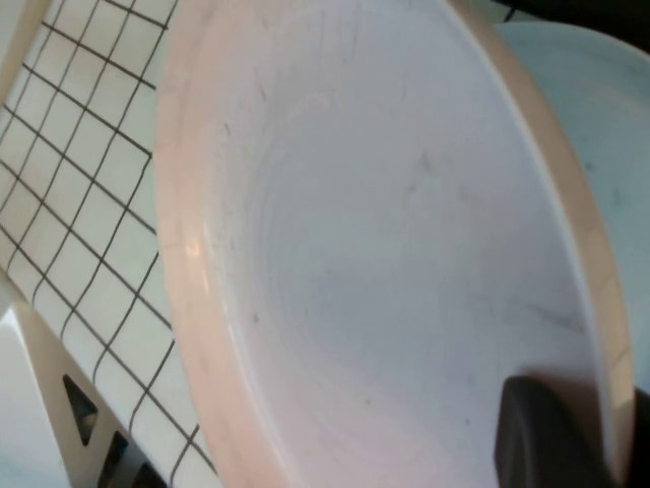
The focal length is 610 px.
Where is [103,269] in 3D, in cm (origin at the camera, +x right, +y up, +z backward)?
(-14.7, -1.3, -42.3)

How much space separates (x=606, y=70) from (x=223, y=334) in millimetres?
184

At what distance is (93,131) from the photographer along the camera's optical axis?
44.6 cm

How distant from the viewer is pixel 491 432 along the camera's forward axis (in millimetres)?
151

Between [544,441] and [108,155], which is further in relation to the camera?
[108,155]

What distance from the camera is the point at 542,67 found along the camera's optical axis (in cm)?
25.1

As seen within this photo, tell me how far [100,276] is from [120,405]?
0.089m

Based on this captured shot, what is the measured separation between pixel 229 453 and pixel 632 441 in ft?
0.603

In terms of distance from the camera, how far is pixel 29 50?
50.5 cm

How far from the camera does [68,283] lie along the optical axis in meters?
0.441

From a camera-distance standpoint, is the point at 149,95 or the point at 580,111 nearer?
the point at 580,111

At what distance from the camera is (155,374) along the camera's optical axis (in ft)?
1.259

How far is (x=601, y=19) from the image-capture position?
0.249m

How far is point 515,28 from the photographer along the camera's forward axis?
255 millimetres

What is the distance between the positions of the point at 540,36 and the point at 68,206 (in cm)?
34.4

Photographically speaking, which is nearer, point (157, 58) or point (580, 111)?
point (580, 111)

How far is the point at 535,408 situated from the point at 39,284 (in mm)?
433

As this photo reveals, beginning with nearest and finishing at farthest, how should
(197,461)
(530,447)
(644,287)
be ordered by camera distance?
1. (530,447)
2. (644,287)
3. (197,461)

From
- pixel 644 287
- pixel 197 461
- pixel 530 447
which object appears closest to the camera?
pixel 530 447

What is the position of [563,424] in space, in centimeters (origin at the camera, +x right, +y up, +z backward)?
(3.7, -2.6, -9.3)

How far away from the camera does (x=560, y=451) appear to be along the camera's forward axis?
8.6cm

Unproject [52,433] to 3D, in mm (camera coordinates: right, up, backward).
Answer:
(-201, -139, -471)

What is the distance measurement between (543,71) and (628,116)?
1.49 inches
